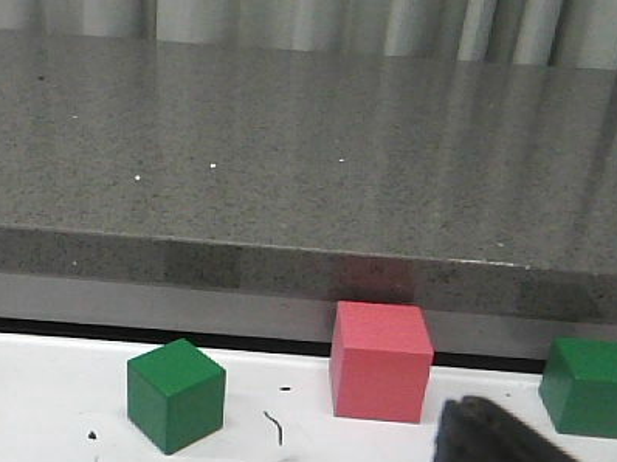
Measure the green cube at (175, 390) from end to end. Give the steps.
Real span ≈ 6.6 cm
Edge pixels: (155, 350), (199, 439)
Apparent span = sqrt((199 - 155)^2 + (439 - 350)^2) = 99 px
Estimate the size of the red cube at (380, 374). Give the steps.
Real span ≈ 8.2 cm
Edge pixels: (377, 418), (385, 304)
Apparent span = sqrt((385 - 377)^2 + (418 - 304)^2) = 114 px
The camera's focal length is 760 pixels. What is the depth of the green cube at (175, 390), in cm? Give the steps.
Distance from the camera = focal length * real span / apparent span = 760 * 6.6 / 99 = 50.7 cm
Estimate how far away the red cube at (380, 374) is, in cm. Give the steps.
Distance from the camera = focal length * real span / apparent span = 760 * 8.2 / 114 = 54.7 cm
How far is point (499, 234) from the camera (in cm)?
59.4
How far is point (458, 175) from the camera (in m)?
0.701
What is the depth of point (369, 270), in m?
0.561
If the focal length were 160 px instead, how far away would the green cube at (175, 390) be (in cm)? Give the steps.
Distance from the camera = focal length * real span / apparent span = 160 * 6.6 / 99 = 10.7 cm
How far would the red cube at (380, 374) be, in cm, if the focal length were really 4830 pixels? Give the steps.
Distance from the camera = focal length * real span / apparent span = 4830 * 8.2 / 114 = 347.4 cm
